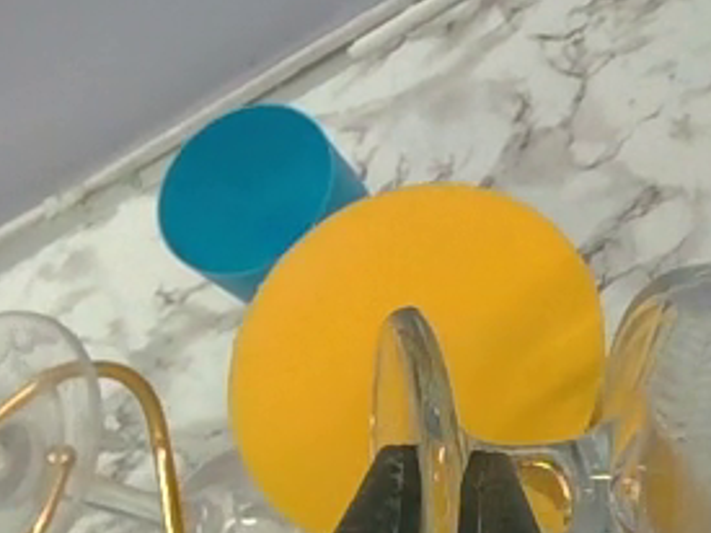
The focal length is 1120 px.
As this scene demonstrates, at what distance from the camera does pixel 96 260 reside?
2.424 feet

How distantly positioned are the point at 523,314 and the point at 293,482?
0.053 m

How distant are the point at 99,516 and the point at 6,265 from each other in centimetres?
20.2

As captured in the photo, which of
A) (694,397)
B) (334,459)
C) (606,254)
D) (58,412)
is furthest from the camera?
(606,254)

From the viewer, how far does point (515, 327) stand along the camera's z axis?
0.212 metres

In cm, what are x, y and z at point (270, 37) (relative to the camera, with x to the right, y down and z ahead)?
(-5.2, -14.5, 73.6)

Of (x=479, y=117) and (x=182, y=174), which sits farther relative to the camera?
(x=479, y=117)

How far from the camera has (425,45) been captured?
0.700 m

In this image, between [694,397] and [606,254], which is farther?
[606,254]

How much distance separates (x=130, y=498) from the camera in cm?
64.5

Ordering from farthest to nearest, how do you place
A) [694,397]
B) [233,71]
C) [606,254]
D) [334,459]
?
[233,71]
[606,254]
[334,459]
[694,397]

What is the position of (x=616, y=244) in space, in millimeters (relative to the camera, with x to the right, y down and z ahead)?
(139, -12, 586)

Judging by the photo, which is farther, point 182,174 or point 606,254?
point 606,254

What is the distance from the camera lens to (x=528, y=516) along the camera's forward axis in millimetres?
116

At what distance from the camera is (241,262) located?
0.492 m

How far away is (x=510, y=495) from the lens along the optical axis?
0.122m

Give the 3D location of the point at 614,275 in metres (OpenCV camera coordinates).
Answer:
(0.136, 0.005, 0.578)

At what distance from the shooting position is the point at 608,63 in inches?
25.09

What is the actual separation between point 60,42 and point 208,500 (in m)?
0.283

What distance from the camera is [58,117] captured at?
0.736 m

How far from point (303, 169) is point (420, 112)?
194 mm

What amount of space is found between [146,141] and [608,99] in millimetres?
313

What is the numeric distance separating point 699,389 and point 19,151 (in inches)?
25.79
